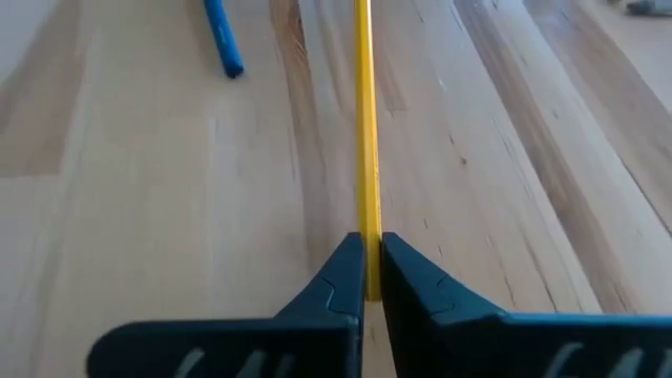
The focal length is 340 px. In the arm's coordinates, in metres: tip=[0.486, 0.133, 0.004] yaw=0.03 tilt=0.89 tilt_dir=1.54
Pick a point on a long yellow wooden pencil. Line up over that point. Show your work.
Long yellow wooden pencil: at (365, 125)
Where the gripper would land: (372, 255)
Error right in the image ≈ -0.003 m
Error up in the image ≈ 0.046 m
Image right, in the arm's axes = (cos(yaw), sin(yaw)) = (cos(0.03), sin(0.03)) = (1.000, 0.030)
Image up, in the arm's axes = (-sin(yaw), cos(yaw)) = (-0.030, 1.000)
Move = error right * image right + error up * image up = -0.003 * (1.000, 0.030) + 0.046 * (-0.030, 1.000) = (-0.004, 0.046) m
New position = tip + move = (0.486, 0.133) + (-0.004, 0.046) = (0.482, 0.179) m
Length of the move = sqrt((-0.004)^2 + 0.046^2) = 0.046 m
Lined up before moving (within 0.02 m)? 0.046 >= 0.02, so no
